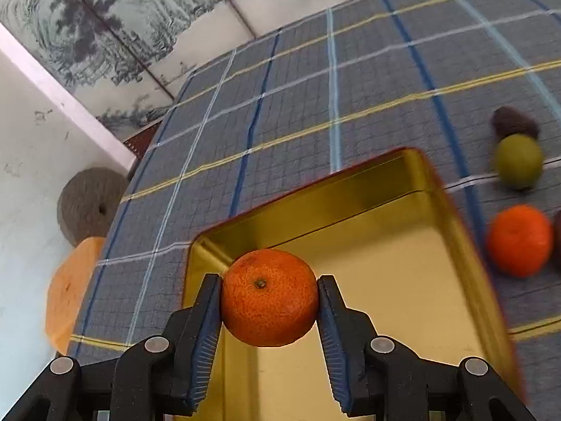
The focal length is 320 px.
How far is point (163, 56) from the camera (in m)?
1.199
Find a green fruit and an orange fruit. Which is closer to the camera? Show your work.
Green fruit: at (517, 153), depth ≈ 15.5 cm
Orange fruit: at (270, 290), depth ≈ 10.3 cm
Compare the depths: 10.3 < 15.5
Answer: orange fruit
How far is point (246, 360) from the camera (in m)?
0.211
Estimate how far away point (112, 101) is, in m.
1.420
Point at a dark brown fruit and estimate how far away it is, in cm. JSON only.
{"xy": [508, 122], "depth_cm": 17.1}
